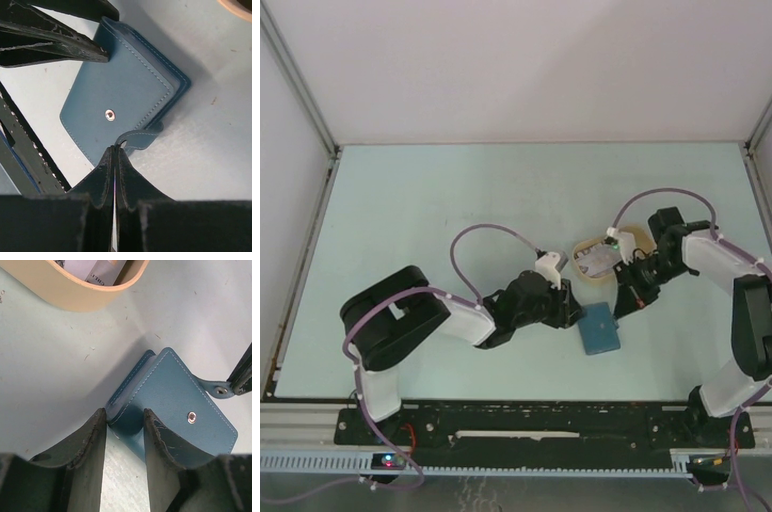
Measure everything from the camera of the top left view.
Edge to edge, how wide is the wallet at column 123, row 94 in cm? Digits only.

7.2

depth of the wallet at column 123, row 94
(in cm) Digits only.

16.2

